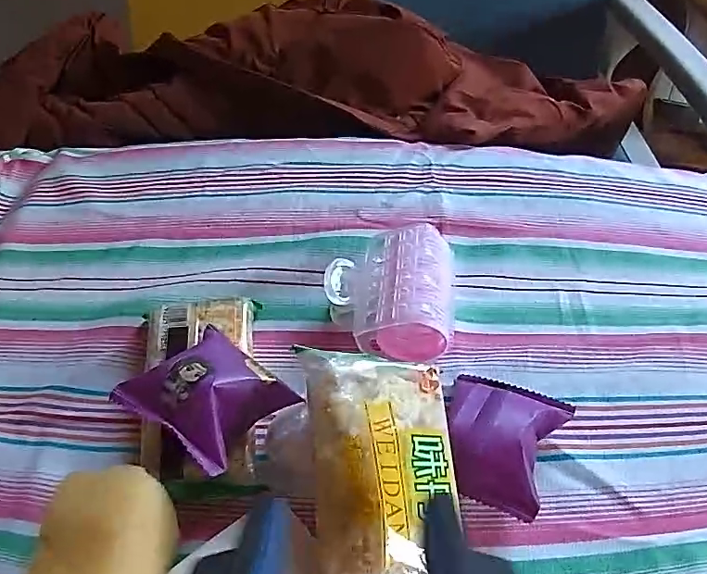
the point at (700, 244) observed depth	330 millimetres
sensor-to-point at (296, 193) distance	357 millimetres
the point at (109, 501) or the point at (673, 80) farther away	the point at (673, 80)
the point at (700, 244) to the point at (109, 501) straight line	367 millimetres
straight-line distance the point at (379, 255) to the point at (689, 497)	191 millimetres
